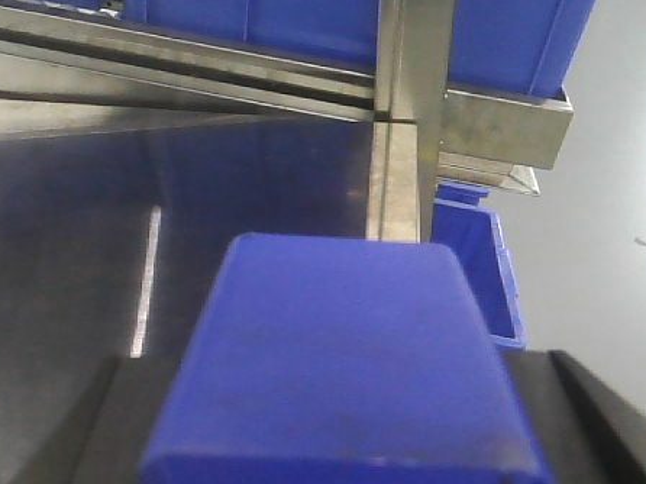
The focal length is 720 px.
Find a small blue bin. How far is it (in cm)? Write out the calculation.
Pixel: (342, 434)
Opposite edges: (164, 406), (519, 406)
Size in pixels = 519 - 164 = 355 px
True size ≈ 3.7 cm
Depth = focal length · true size / size in pixels = 720 · 3.7 / 355 = 7.5 cm
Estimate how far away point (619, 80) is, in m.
2.62
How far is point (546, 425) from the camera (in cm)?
9.5
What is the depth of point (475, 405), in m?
0.08
